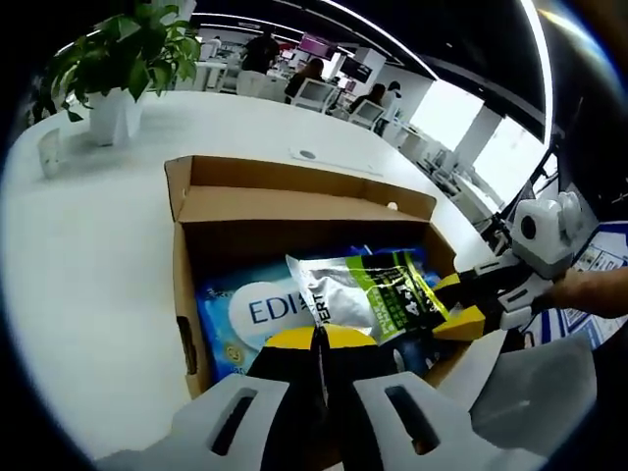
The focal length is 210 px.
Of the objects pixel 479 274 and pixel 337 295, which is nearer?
pixel 337 295

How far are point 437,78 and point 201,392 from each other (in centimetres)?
668.3

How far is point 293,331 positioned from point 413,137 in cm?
507.0

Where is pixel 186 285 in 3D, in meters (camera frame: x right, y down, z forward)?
(-0.076, 0.029, 0.098)

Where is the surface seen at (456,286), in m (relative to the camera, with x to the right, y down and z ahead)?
(0.141, 0.054, 0.179)

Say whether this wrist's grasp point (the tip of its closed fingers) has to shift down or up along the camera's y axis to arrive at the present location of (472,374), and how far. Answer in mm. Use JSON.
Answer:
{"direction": "down", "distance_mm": 172}

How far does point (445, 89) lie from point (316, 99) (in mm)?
4264

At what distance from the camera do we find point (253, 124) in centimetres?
51.0

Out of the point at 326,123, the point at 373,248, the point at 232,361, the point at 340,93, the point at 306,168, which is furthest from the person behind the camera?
the point at 340,93

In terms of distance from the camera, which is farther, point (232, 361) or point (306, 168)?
point (306, 168)

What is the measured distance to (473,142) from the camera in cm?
356.2

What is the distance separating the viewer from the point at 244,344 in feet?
0.42

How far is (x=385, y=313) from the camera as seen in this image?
5.73 inches

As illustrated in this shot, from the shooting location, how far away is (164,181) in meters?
0.24

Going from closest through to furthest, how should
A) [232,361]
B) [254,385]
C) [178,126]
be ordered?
1. [254,385]
2. [232,361]
3. [178,126]

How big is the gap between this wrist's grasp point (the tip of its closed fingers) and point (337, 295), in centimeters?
2.1

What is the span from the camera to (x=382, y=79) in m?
5.14

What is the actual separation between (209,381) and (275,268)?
0.362 ft

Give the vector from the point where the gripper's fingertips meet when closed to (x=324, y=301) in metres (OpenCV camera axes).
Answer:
(0.005, -0.006, 0.007)

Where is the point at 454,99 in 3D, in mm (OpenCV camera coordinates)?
(3427, -3454, 3658)

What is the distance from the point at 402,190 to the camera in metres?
0.31

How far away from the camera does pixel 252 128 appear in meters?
0.48

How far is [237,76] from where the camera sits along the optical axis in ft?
6.57

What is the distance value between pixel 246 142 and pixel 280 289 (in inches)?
14.71

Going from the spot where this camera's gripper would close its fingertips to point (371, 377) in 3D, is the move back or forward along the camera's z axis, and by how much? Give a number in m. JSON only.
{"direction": "back", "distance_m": 0.067}

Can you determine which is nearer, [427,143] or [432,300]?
[432,300]

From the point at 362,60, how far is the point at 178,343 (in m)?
7.20
